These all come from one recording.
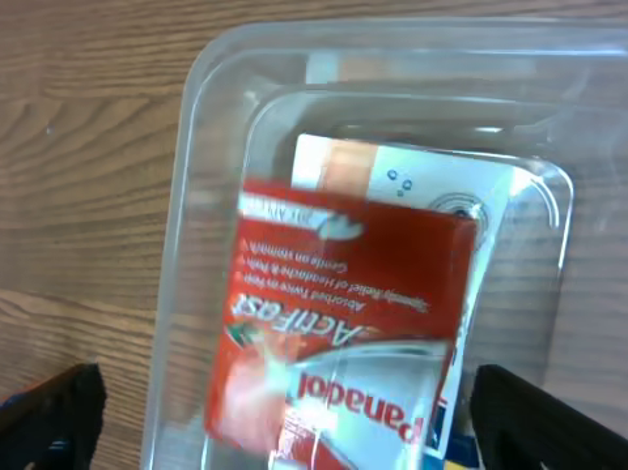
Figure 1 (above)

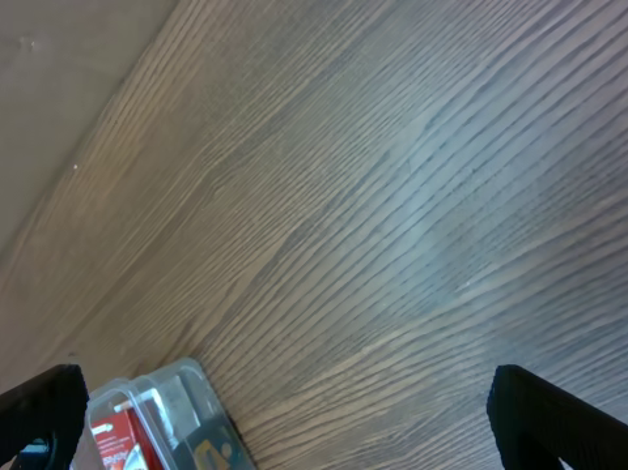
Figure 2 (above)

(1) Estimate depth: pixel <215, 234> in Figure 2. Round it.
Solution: ~42 centimeters
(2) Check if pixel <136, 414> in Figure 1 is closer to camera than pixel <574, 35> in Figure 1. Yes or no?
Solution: No
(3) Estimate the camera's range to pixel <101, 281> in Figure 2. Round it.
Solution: ~50 centimeters
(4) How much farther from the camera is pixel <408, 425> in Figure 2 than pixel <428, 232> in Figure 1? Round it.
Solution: 22 centimeters
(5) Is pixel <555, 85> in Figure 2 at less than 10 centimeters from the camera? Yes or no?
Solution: No
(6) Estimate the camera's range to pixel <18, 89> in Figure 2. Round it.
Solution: ~39 centimeters
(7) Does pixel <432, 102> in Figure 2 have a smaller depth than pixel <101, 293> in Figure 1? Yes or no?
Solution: No
